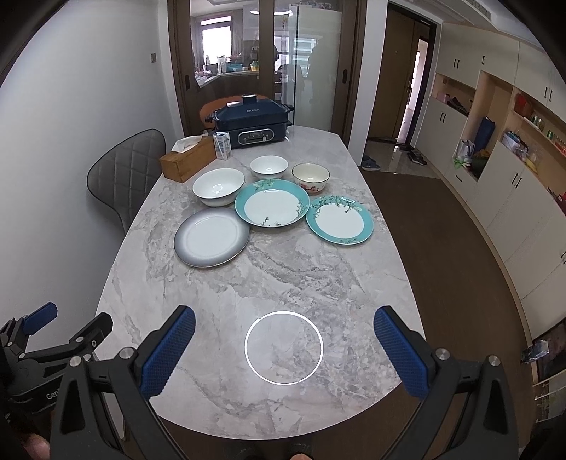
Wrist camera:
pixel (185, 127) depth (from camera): 163.9 centimetres.
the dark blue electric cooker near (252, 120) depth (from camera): 76.3 centimetres.
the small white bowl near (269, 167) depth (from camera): 69.5 centimetres.
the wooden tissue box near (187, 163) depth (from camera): 68.6 centimetres.
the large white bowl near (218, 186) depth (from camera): 67.3 centimetres.
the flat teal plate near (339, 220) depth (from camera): 58.4 centimetres.
